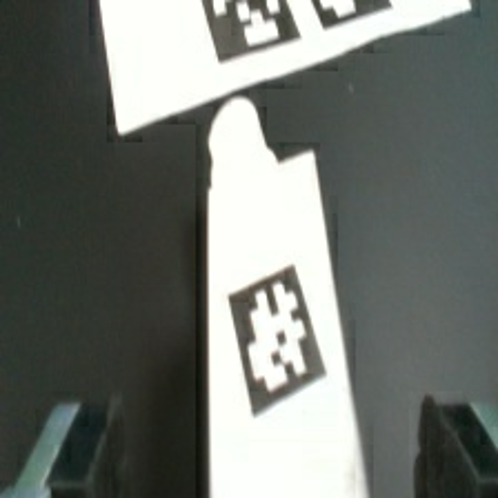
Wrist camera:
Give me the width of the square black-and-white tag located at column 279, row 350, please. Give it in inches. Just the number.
0.7
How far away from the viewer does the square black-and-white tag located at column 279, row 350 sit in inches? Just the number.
3.4
